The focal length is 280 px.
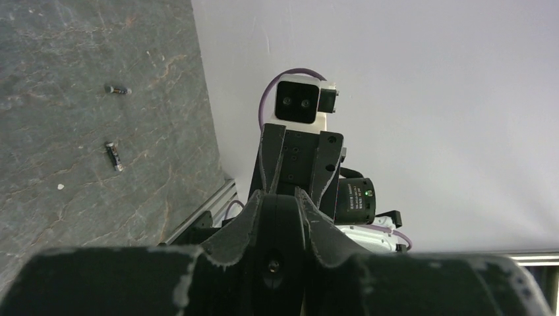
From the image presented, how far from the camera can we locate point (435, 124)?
737 millimetres

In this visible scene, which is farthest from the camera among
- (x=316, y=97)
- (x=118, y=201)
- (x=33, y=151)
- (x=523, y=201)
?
(x=523, y=201)

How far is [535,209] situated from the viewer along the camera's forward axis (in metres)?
0.75

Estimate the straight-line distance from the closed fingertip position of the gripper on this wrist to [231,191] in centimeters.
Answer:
70.1

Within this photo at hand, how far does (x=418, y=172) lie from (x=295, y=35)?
492mm

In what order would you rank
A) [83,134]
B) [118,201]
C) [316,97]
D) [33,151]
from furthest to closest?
[118,201] → [83,134] → [33,151] → [316,97]

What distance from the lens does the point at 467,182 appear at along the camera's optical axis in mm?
761

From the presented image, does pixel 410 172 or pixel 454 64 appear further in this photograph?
pixel 410 172

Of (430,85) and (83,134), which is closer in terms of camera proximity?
(83,134)

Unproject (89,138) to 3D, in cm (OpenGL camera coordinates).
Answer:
(-25.1, 2.5, -36.3)

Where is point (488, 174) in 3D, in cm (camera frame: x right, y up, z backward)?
(54.3, -4.3, -74.8)

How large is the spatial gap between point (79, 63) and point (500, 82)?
864 millimetres

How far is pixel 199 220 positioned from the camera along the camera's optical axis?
2.017ft

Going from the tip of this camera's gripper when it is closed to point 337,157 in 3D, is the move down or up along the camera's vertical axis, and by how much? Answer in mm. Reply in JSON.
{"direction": "up", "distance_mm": 21}

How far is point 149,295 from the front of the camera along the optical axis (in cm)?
3.1

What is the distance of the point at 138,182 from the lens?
0.45m

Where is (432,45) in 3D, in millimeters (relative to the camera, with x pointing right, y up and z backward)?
(365, 277, -694)

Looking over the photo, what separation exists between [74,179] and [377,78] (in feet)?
2.20

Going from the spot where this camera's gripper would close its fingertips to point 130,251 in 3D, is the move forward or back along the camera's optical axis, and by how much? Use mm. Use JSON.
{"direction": "back", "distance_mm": 114}

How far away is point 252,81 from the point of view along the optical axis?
0.78 meters

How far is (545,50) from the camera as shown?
0.66 metres

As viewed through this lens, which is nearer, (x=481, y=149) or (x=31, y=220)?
(x=31, y=220)

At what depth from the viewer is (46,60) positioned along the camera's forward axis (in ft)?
1.04

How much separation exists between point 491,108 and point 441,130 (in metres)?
0.13

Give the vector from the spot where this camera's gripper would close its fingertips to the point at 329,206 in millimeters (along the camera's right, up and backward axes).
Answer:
(41, -21, -92)

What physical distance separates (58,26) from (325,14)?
22.39 inches

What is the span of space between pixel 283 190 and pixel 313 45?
23.07 inches
